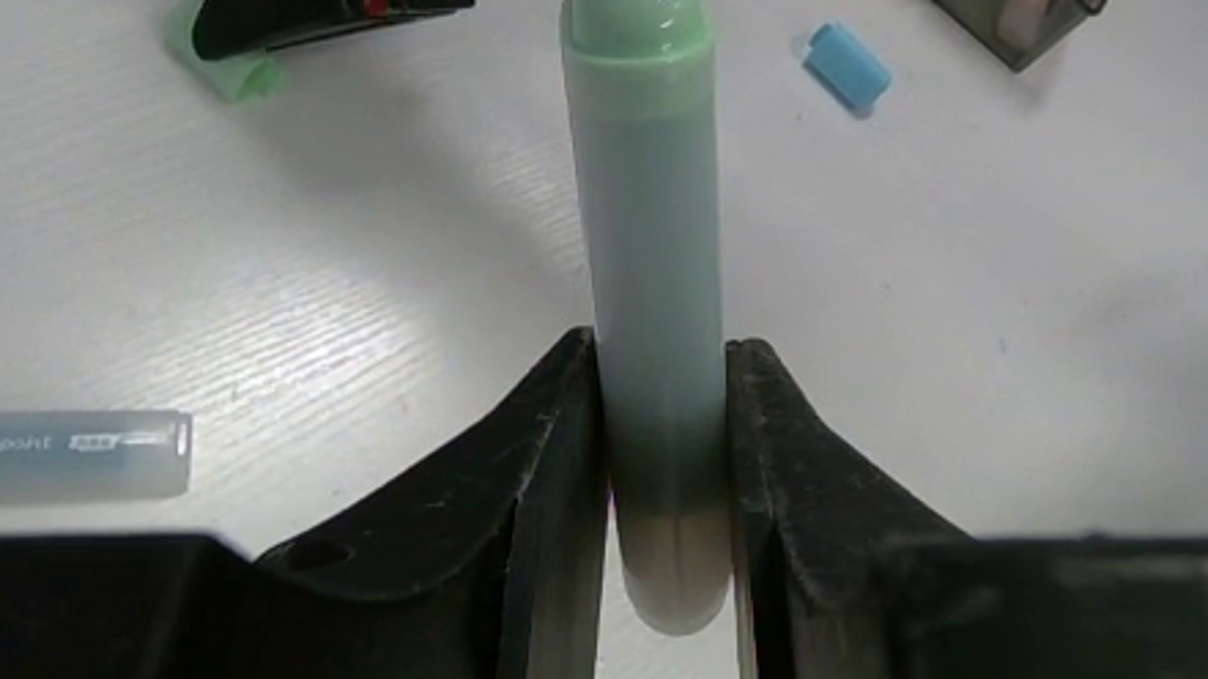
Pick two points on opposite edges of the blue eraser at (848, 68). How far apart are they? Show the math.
Physical size ≈ 4.3 cm
Opposite edges: (814, 34), (876, 96)
Size in the image = √((876 − 814)² + (96 − 34)²) = 88 px
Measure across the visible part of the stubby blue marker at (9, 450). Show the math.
Physical size ≈ 2.6 cm
Opposite edges: (9, 415), (10, 503)
Size in the image = √((10 − 9)² + (503 − 415)²) = 88 px
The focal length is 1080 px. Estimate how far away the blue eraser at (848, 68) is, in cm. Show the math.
Distance = focal length × physical size ÷ size in the image = 1080 × 4.3 ÷ 88 = 52.8 cm
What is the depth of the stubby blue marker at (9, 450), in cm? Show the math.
Distance = focal length × physical size ÷ size in the image = 1080 × 2.6 ÷ 88 = 31.9 cm
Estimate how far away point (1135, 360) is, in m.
0.539
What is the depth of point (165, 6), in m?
0.400
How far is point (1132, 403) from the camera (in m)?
0.525
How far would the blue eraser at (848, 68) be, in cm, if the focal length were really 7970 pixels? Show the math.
Distance = focal length × physical size ÷ size in the image = 7970 × 4.3 ÷ 88 = 389.4 cm
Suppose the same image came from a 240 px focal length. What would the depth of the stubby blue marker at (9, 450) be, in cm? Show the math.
Distance = focal length × physical size ÷ size in the image = 240 × 2.6 ÷ 88 = 7.1 cm
